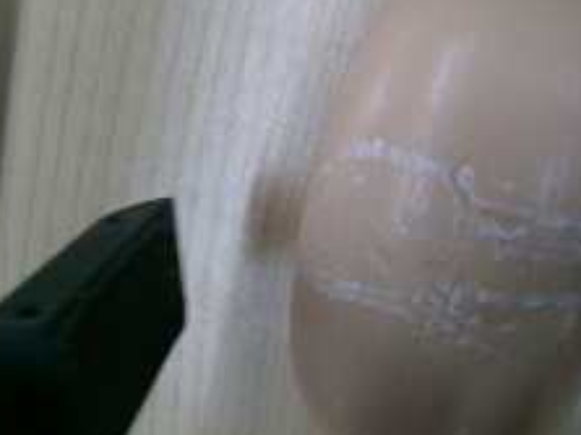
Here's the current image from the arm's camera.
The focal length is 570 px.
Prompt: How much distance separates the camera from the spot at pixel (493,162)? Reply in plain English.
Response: It's roughly 74 mm from the lens.

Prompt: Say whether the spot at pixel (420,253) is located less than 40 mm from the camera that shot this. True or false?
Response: False.

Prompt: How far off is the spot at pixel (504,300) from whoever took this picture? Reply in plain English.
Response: The spot at pixel (504,300) sits about 77 mm away.

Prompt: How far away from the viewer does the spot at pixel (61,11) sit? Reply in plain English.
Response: 128 mm.

